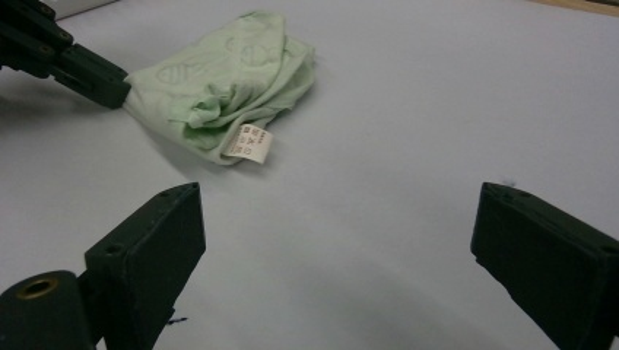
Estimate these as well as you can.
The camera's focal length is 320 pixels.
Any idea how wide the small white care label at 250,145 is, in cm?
2.1 cm
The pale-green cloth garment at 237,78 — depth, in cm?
20.1 cm
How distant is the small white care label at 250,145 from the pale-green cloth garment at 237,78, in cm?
5.3 cm
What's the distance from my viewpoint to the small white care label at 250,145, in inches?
6.9 in
